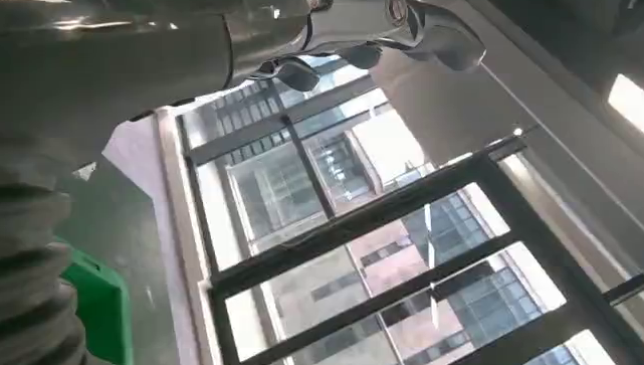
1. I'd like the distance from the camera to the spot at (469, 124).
119.5 inches.
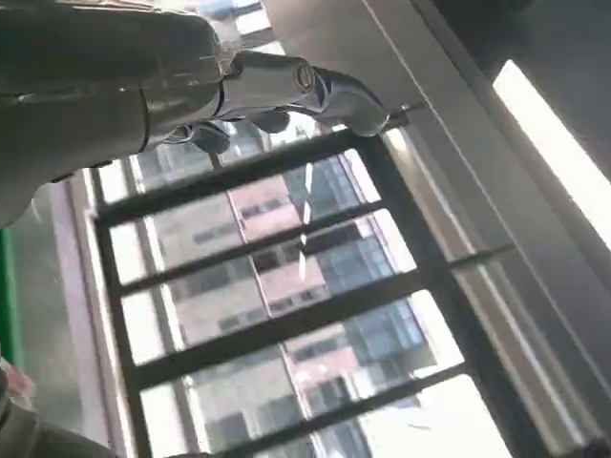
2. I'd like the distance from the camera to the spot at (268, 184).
117.6 inches.
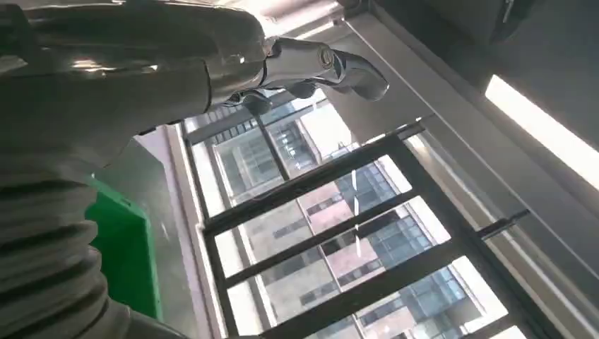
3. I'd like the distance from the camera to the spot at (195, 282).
95.5 inches.
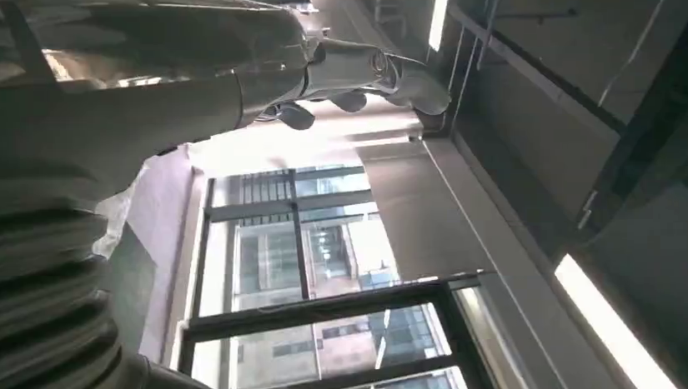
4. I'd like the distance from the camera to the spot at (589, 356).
89.2 inches.
